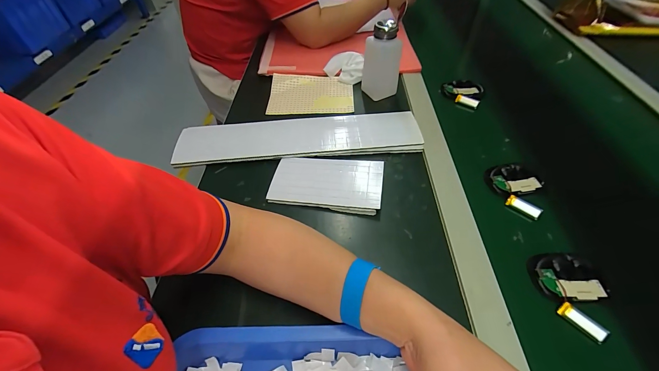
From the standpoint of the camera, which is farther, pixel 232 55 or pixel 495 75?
pixel 495 75

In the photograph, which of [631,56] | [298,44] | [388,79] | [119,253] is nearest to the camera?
[119,253]

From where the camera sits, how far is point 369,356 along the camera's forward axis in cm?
27.2

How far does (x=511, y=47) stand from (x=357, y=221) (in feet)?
3.24

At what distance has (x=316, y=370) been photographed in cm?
26.7

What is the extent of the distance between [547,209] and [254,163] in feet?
1.43

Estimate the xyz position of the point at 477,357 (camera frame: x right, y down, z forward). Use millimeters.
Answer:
(101, 117, 191)

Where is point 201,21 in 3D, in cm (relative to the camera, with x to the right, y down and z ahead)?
(-32.3, -41.3, 70.8)

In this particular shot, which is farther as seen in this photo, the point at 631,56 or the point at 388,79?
the point at 631,56

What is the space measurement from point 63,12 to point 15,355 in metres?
2.70

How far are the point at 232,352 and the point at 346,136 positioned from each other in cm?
33.6

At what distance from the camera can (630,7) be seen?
2.517ft

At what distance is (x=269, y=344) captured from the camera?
0.27 metres

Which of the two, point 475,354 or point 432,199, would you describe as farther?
point 432,199

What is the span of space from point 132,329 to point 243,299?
15.0 cm

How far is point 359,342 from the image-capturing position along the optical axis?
10.51 inches

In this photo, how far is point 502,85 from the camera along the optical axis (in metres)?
0.95

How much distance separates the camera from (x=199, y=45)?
74.6 cm

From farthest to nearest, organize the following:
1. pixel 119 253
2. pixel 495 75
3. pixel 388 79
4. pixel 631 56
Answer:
pixel 631 56 > pixel 495 75 > pixel 388 79 > pixel 119 253

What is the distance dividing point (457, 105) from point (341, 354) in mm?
497

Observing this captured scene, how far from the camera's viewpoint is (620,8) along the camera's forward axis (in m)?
0.77

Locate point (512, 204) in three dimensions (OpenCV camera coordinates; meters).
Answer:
(0.257, 0.027, 0.395)

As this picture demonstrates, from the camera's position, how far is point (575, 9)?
29.81 inches
